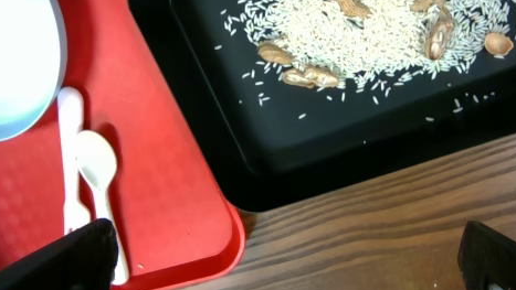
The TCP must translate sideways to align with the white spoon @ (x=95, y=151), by 16.2 centimeters left.
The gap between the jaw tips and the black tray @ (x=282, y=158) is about 19.1 centimeters.
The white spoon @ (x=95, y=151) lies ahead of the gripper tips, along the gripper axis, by 18.4 centimeters.
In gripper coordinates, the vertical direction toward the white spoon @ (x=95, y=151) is down.
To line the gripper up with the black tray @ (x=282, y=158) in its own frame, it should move 0.5 centimeters left and 8.5 centimeters down.
